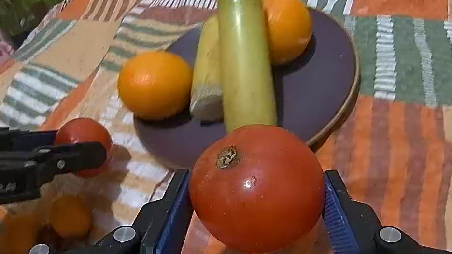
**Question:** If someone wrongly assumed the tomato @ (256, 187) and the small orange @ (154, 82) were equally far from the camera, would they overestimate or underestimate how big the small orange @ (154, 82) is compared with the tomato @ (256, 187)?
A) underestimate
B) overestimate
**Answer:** A) underestimate

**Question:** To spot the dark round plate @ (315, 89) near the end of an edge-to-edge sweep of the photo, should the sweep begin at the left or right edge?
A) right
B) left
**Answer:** B) left

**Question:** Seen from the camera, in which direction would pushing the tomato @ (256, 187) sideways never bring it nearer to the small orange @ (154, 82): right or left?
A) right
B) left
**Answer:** A) right

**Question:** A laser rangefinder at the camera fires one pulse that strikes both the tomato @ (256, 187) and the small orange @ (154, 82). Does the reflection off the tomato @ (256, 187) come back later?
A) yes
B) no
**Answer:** B) no

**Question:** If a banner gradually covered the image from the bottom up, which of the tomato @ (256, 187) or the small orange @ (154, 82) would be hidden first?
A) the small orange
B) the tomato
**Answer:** B) the tomato

